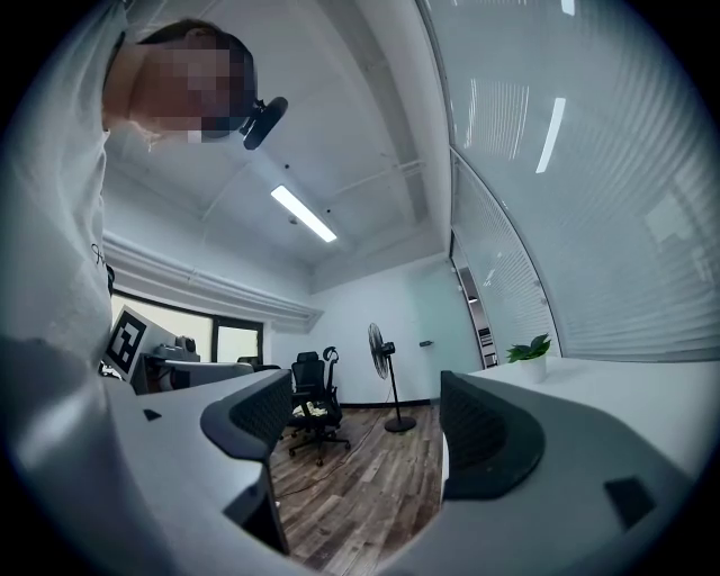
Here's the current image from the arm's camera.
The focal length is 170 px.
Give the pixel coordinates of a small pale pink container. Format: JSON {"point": null}
